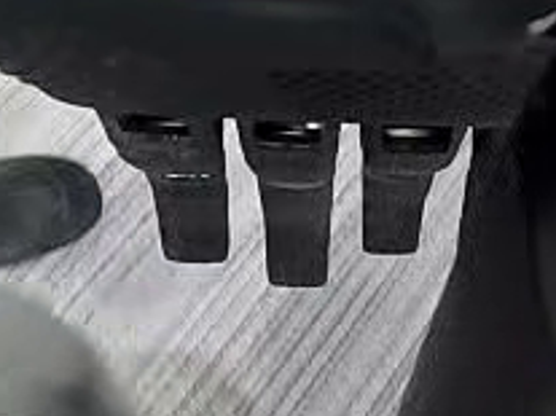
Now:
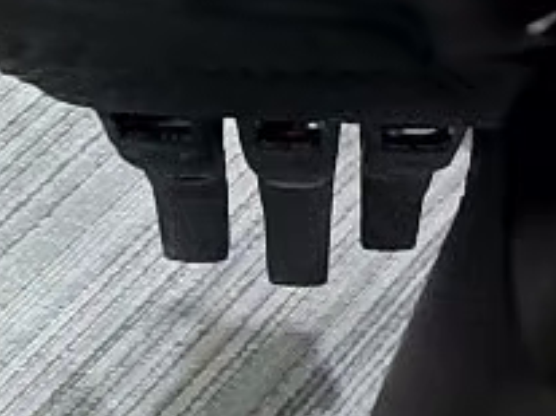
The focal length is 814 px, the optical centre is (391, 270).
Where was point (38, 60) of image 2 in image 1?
on the gripper
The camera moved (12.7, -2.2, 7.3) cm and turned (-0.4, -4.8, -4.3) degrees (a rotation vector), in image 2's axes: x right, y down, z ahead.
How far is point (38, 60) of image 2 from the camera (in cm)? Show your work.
Same point in image 1: it moves with the camera, so can't triangulate
Estimated depth: about 7.0 cm
